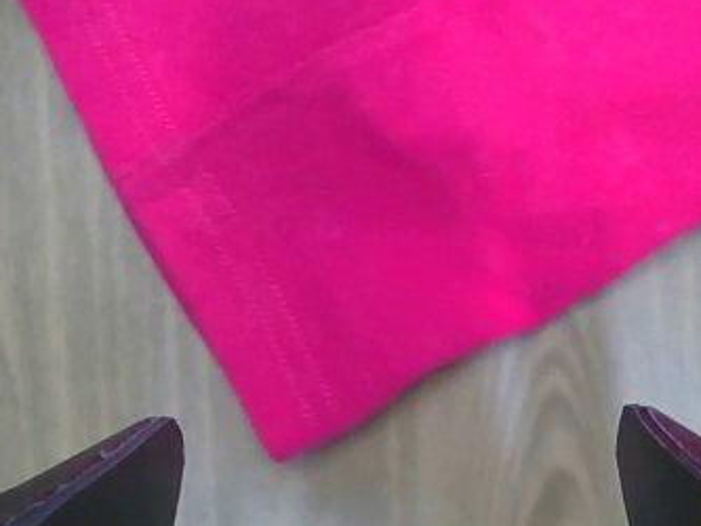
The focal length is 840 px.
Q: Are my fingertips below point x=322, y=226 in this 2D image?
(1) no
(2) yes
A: 2
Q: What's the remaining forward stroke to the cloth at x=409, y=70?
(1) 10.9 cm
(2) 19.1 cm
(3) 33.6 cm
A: 1
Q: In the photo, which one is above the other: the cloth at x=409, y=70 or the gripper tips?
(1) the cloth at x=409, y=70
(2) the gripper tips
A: 1
